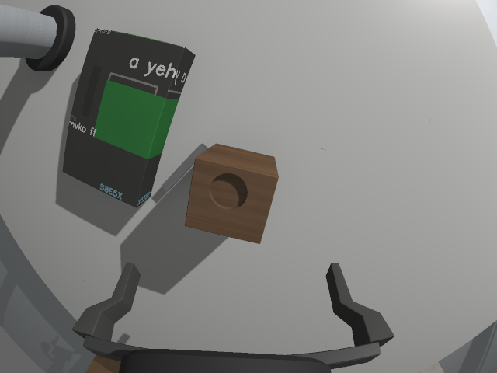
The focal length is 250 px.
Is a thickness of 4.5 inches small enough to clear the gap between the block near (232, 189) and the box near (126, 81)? No
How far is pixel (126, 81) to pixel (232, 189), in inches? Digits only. 5.6
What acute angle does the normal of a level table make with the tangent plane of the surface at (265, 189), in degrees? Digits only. 90
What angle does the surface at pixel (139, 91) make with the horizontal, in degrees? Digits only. 0
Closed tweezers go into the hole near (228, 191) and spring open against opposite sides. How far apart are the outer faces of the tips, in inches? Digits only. 1.1
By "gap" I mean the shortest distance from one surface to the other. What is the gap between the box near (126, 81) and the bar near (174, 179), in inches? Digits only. 0.5
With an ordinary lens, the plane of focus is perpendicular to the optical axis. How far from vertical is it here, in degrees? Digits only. 73
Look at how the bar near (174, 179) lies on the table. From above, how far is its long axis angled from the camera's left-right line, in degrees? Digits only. 44
